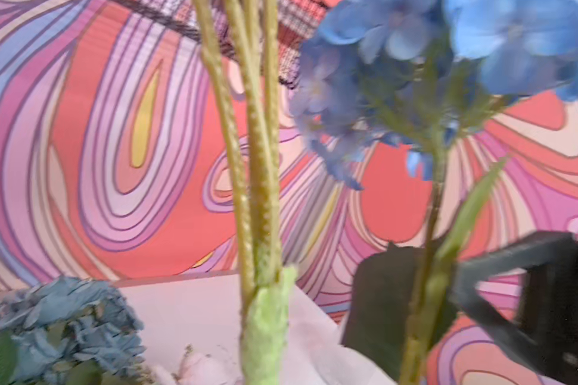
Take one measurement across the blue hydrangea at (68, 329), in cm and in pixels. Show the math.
Actual size ≈ 12.5 cm
Edge pixels: (12, 336), (140, 322)
Size in the image = √((140 − 12)² + (336 − 322)²) = 129 px
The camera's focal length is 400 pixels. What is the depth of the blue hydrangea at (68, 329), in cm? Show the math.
Depth = focal length × actual size ÷ size in the image = 400 × 12.5 ÷ 129 = 38.8 cm
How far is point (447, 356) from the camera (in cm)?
72.9
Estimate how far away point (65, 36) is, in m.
0.454
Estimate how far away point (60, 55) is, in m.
0.460
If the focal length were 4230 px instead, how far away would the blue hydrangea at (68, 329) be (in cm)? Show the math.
Depth = focal length × actual size ÷ size in the image = 4230 × 12.5 ÷ 129 = 409.9 cm
